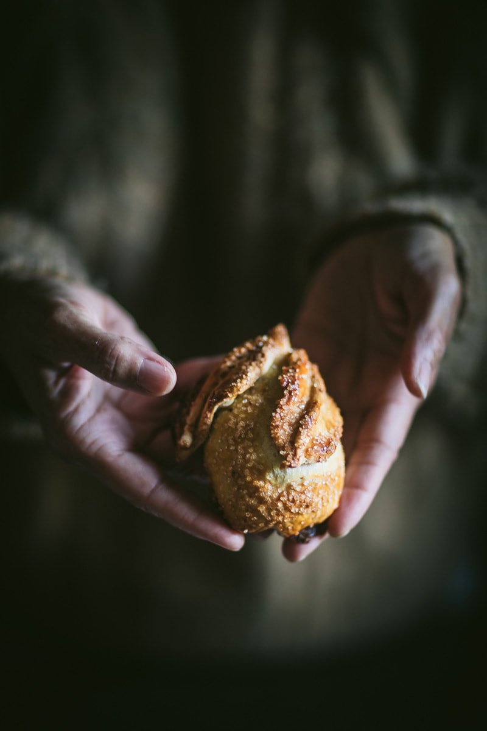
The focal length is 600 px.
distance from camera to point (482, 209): 35.0 cm
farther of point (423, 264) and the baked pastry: Point (423, 264)
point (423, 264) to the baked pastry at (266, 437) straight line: 12.2 cm
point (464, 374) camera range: 34.4 cm
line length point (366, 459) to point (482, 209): 17.8 cm
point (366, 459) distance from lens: 26.6 cm
